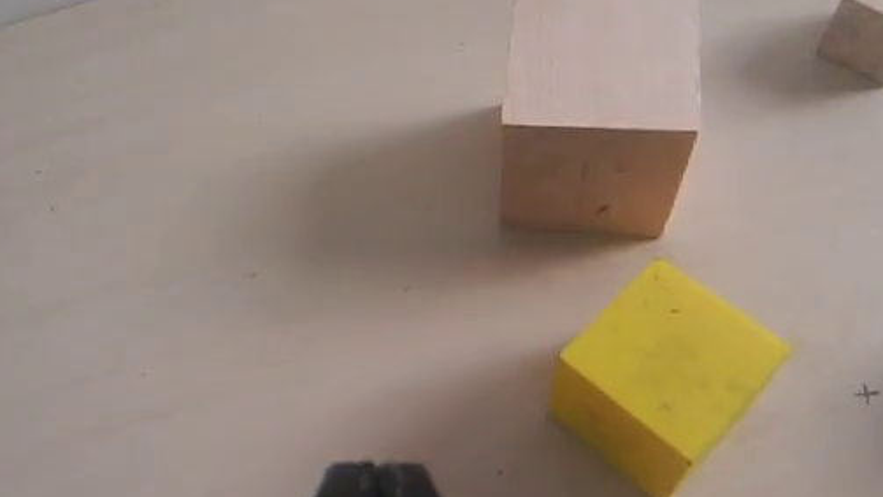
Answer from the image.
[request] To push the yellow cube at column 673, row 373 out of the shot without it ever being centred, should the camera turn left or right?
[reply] left
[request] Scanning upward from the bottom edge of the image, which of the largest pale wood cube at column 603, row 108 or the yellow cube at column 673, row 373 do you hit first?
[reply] the yellow cube
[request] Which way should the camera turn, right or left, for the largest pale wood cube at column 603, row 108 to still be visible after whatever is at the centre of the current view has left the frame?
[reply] right
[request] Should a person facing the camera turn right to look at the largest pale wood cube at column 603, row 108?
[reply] no
